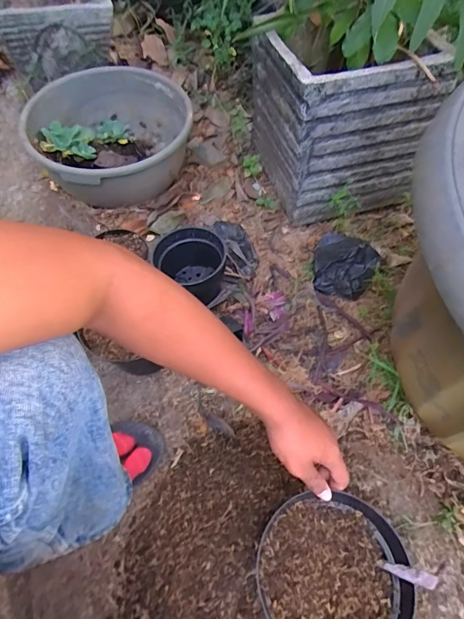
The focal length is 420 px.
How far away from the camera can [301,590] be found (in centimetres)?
46.0

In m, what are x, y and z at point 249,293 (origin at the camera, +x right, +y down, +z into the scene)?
(0.036, -0.034, 0.874)

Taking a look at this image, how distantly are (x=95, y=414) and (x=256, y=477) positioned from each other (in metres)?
0.310

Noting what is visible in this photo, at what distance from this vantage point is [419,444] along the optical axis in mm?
747

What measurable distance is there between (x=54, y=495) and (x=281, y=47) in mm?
811

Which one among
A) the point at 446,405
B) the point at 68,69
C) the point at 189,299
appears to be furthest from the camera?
the point at 68,69

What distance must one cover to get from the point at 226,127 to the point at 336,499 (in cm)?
101.1

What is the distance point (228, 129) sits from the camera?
117.8 centimetres

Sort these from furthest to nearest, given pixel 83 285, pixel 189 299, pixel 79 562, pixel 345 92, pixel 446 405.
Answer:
pixel 345 92
pixel 79 562
pixel 446 405
pixel 189 299
pixel 83 285

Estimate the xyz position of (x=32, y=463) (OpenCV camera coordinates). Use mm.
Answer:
(-141, 109, 297)

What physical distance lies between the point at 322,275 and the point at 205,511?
0.507 m

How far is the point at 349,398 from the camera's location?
732 mm

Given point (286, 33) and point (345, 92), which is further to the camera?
point (286, 33)

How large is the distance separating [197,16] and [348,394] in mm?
1076

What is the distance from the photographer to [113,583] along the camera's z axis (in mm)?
626

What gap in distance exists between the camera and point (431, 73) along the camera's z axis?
29.62 inches

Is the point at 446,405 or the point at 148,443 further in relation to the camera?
the point at 148,443

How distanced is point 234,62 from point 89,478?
1.232 metres

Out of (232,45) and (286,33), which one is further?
(232,45)

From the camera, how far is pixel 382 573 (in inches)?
19.10

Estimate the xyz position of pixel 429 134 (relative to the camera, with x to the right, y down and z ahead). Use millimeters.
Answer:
(216, -191, 459)

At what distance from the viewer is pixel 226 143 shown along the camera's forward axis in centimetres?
115.8

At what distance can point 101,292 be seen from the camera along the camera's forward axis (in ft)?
1.038
